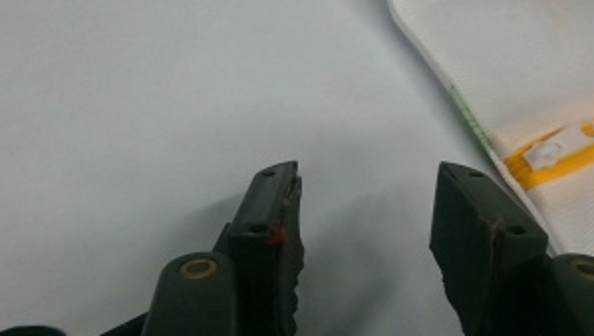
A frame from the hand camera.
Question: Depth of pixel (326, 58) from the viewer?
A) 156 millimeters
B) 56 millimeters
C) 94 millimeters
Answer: A

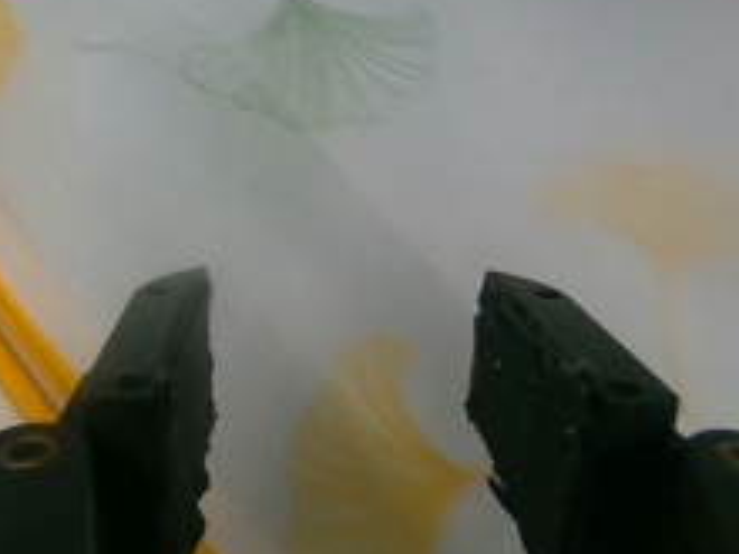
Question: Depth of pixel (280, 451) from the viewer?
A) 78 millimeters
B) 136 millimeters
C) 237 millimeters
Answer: B

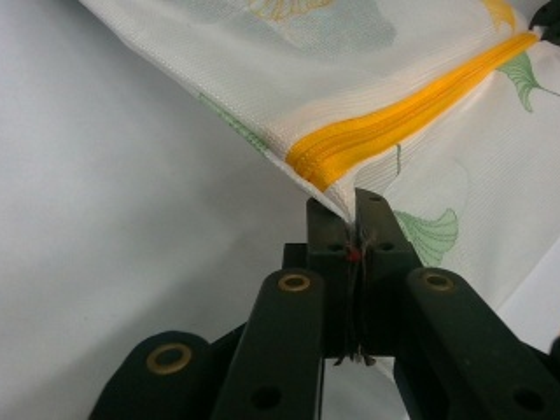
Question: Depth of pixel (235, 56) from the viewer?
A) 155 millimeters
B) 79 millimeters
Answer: A

